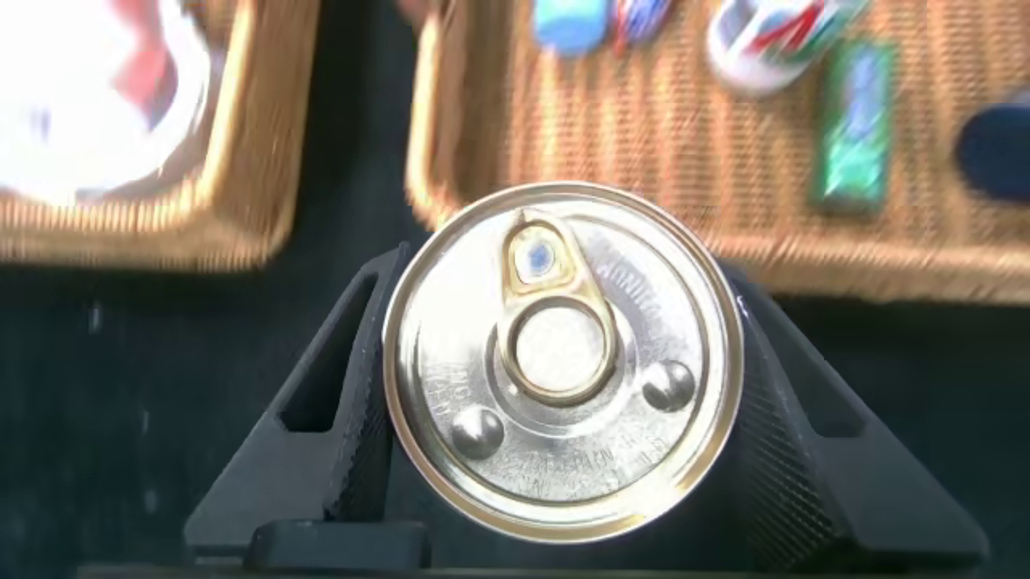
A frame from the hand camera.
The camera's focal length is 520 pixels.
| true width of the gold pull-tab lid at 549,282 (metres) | 0.020 |
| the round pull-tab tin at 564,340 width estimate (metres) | 0.069 |
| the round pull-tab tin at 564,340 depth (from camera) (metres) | 0.099 |
